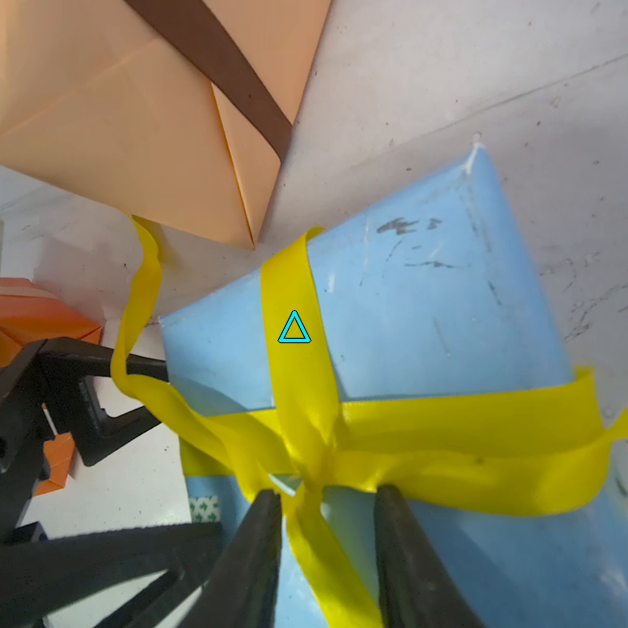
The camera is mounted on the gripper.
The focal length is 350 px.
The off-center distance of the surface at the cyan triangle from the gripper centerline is 10 millimetres to the left.
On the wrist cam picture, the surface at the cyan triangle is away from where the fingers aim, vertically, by 33 millimetres up.
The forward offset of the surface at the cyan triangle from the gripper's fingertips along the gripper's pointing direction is 35 millimetres.
